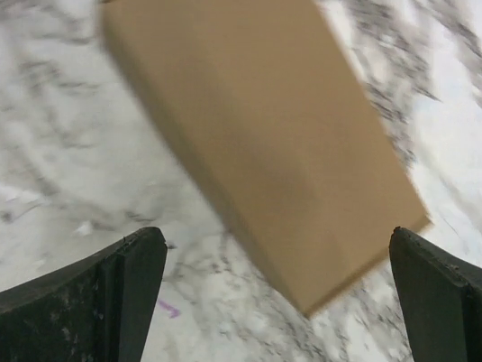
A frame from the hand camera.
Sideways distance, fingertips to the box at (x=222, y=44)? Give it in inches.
Left by 1.0 inches

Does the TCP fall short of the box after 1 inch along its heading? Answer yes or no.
Yes

